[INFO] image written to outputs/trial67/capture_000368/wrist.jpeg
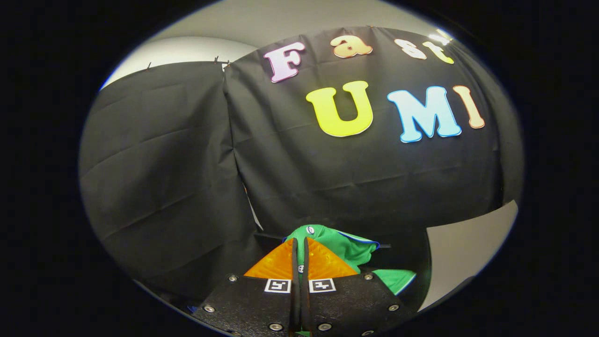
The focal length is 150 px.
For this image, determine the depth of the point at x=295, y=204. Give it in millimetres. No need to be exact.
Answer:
Approximately 832 mm
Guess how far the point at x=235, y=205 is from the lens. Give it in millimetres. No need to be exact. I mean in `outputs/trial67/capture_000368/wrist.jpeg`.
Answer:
Approximately 748 mm
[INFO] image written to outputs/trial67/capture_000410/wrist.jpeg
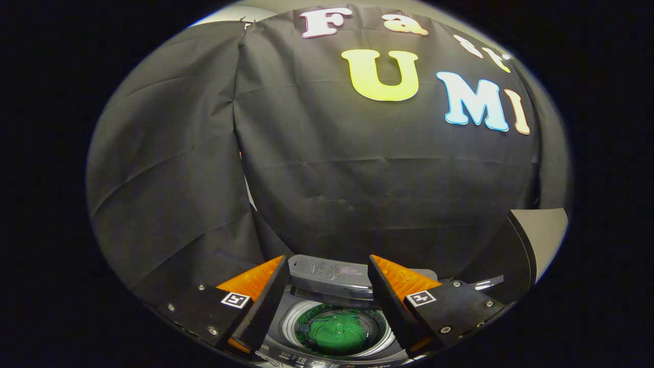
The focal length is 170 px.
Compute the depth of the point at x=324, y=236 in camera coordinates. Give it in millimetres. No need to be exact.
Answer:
Approximately 784 mm
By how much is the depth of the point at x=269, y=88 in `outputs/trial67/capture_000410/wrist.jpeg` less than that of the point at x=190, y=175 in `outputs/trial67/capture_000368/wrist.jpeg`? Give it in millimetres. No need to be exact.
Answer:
90 mm
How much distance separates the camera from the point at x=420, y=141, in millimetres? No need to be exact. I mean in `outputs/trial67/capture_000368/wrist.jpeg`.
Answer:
Approximately 573 mm
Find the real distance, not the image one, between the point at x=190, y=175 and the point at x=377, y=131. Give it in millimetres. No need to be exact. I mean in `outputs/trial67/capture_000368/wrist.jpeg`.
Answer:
Approximately 958 mm
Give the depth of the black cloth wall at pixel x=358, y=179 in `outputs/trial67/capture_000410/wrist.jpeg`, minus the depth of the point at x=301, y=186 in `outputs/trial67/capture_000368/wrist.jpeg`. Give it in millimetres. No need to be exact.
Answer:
-124 mm
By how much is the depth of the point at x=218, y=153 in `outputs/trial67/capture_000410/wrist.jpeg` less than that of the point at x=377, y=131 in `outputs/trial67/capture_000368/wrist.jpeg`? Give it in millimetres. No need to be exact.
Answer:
172 mm
